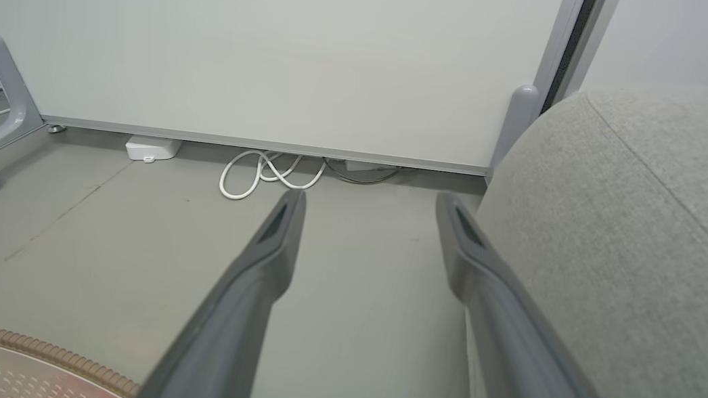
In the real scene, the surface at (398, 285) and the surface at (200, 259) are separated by 0.306 m, point to point.
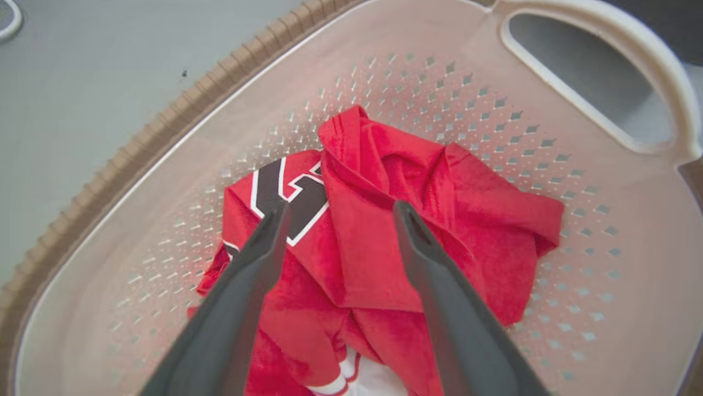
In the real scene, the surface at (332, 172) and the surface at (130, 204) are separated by 0.108 m, point to point.
